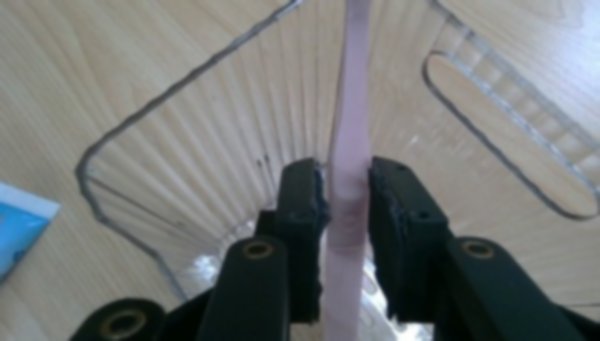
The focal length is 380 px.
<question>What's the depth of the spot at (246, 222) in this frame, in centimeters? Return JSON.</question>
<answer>{"result_cm": 18.1}</answer>
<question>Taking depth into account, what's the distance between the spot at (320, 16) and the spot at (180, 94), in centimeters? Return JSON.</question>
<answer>{"result_cm": 4.0}</answer>
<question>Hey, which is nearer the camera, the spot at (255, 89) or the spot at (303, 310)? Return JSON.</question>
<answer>{"result": "spot at (303, 310)"}</answer>
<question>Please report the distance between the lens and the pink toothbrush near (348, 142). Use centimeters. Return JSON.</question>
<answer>{"result_cm": 9.2}</answer>
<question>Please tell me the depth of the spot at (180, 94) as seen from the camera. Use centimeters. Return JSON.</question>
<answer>{"result_cm": 8.9}</answer>
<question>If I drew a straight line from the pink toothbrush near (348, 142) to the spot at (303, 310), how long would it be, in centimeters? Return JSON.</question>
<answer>{"result_cm": 4.0}</answer>
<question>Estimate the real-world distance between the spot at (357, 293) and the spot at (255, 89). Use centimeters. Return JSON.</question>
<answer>{"result_cm": 6.3}</answer>
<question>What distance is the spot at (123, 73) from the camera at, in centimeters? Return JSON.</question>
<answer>{"result_cm": 21.9}</answer>
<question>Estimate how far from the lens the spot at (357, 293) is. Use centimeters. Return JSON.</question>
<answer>{"result_cm": 10.1}</answer>
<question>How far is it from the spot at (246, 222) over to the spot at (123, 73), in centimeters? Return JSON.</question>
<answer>{"result_cm": 11.8}</answer>
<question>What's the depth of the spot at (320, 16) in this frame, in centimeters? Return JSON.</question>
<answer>{"result_cm": 9.6}</answer>
